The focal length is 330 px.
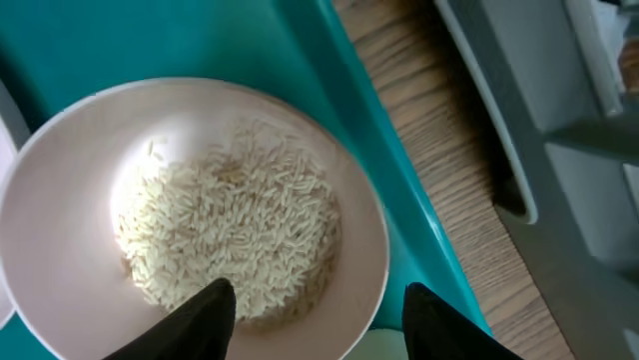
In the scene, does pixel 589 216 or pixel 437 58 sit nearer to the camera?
pixel 589 216

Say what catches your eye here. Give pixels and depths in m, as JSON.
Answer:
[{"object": "teal tray", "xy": [150, 40], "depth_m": 0.121}]

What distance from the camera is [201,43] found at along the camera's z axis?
4.82 inches

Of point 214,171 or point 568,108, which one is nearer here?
point 568,108

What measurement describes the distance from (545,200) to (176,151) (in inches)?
5.34

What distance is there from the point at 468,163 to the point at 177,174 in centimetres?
12.9

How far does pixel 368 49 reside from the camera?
130 mm

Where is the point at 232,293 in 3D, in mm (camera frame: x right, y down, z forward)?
(-26, 33, 95)

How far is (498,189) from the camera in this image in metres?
0.157

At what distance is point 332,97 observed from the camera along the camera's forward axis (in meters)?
0.131

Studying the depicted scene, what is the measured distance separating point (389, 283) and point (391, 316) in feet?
0.067

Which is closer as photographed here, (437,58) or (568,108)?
(568,108)

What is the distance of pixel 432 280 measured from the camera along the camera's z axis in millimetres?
166

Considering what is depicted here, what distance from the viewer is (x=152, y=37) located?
0.121 metres

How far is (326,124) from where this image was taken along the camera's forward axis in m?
0.137

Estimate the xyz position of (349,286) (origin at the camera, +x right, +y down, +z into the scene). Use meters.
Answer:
(0.012, 0.042, 0.131)

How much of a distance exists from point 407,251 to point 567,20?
11.6 cm

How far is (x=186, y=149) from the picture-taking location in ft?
0.415
